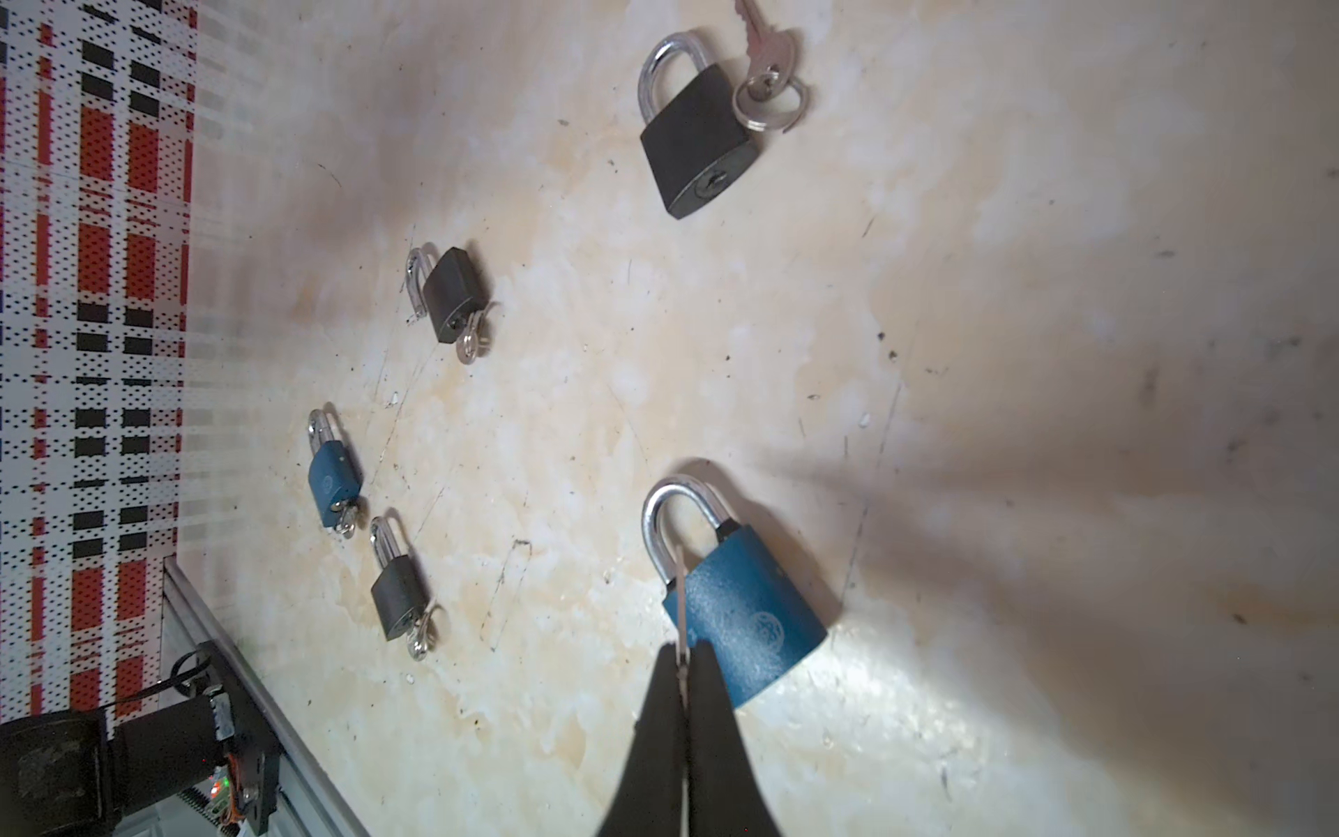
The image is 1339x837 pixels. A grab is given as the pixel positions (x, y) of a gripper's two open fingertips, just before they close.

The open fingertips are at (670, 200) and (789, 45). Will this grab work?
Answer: No

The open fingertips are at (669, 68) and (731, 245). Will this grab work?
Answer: Yes

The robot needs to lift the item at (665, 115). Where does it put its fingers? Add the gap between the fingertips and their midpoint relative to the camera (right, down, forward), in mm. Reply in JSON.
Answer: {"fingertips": [[697, 61], [756, 202]], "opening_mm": 51, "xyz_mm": [14, -80, 143]}

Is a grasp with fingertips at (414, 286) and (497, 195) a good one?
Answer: No

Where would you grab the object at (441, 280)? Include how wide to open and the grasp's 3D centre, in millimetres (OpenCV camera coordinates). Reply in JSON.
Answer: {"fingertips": [[439, 346], [496, 276]], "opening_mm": 53, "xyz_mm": [-99, -42, 219]}

